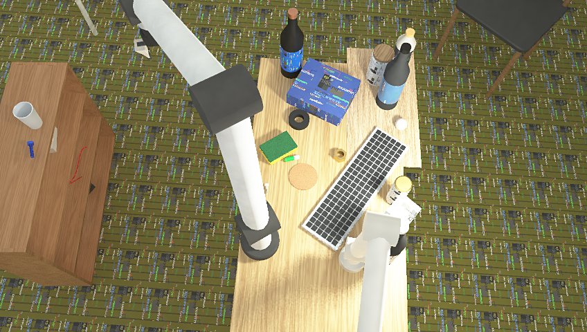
**How far back from the lens is the jar seen at (378,63)? (in feet) No need to be exact. Leave out the unit.**
5

**How far back from the lens is the box seen at (323,91)? (in feet) No need to be exact. Leave out the unit.**
5

**How far back from the lens is the sponge seen at (278,147)? (in feet) No need to be exact. Leave out the unit.**
5

**How far back from the lens is pixel (262,88)? (in feet) No need to be exact. Leave out the unit.**
6

**How far back from the lens is pixel (552,288)? (in feet) No need to be exact. Leave out the unit.**
8

**How far back from the lens is pixel (160,198)? (in feet) No need to be exact. Leave out the unit.**
8

**Tell me: pixel (370,246) or pixel (7,296), which is nearer the camera?**
pixel (370,246)

**Pixel (160,198) from pixel (388,176), distance? (in feet) No need to be exact. Leave out the unit.**
5

